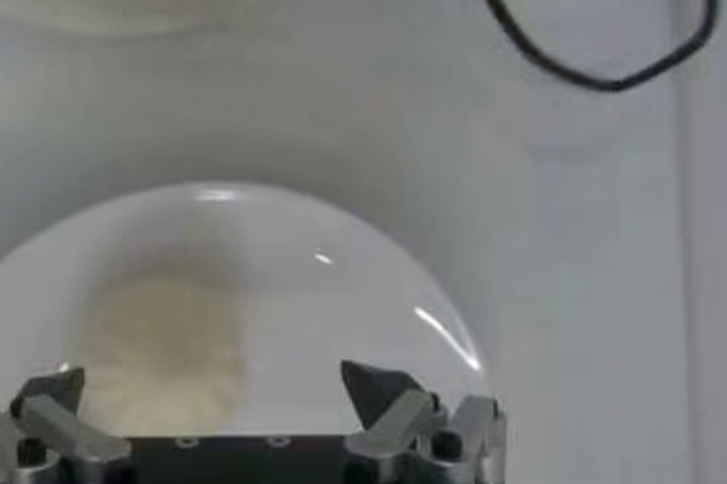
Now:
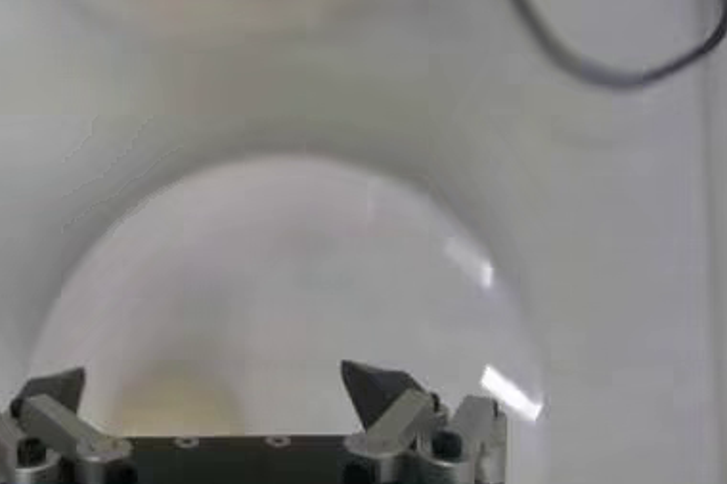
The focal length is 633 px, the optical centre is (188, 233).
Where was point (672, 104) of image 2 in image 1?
[649, 112]
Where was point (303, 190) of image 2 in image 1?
[224, 220]
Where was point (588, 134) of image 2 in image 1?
[558, 147]
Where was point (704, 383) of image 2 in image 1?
[678, 430]
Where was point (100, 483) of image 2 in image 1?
on the gripper
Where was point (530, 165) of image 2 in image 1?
[494, 184]
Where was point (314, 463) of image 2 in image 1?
on the gripper
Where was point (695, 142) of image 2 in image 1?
[673, 156]
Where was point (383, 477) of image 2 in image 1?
on the gripper
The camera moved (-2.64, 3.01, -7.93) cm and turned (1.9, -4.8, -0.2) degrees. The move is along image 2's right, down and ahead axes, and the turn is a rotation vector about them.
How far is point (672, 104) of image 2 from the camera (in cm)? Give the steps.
In image 1: (649, 112)
Lens distortion: small
Without the rotation = (649, 112) rotated by (-1.9, 4.8, 0.2) degrees = (733, 128)
Shift in x = 733 - 672 = 61 px
Pixels from centre = 733 - 188 = 545 px
Depth = (focal length · move right - pixels from centre · move ahead) / shift = (633 · (-2.64) - 545 · (-7.93)) / 61 = (-1671.12 - (-4321.85)) / 61 = 2650.73 / 61 = 43.5 cm
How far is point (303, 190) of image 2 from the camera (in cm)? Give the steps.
In image 1: (224, 220)
Lens distortion: small
Without the rotation = (224, 220) rotated by (-1.9, 4.8, 0.2) degrees = (278, 241)
Shift in y = 241 - 190 = 51 px
Pixels from centre = 241 - 233 = 8 px
Depth = (focal length · move down - pixels from centre · move ahead) / shift = (633 · 3.01 - 8 · (-7.93)) / 51 = (1905.33 - (-63.44)) / 51 = 1968.77 / 51 = 38.6 cm
